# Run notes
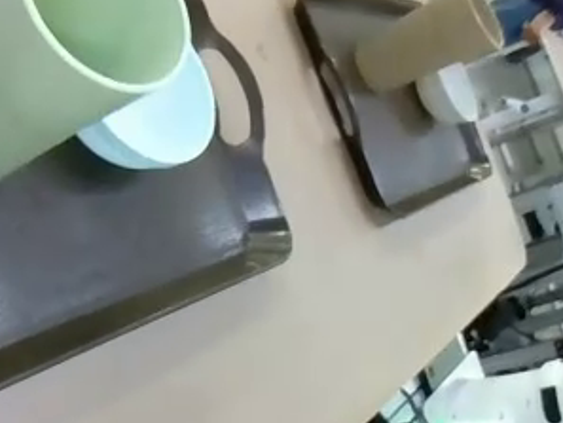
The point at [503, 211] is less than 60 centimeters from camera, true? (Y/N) N.
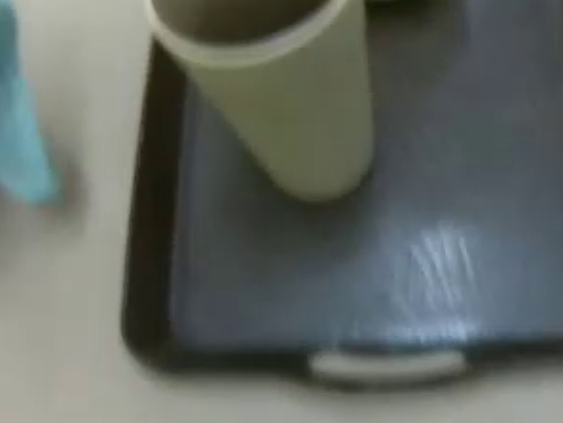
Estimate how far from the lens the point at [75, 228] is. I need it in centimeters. Its depth is about 43 centimeters.
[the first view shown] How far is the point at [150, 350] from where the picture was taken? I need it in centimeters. About 43 centimeters from the camera.
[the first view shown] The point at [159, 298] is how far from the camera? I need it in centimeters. 43 centimeters from the camera.
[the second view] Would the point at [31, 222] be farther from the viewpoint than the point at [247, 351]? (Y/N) Y.
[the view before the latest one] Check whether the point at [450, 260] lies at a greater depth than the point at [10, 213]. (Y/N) Y.
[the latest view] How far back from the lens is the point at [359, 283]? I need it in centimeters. 37 centimeters from the camera.
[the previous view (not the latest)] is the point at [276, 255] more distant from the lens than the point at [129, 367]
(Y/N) Y.
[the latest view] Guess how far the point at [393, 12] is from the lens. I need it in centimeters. It's roughly 44 centimeters from the lens.
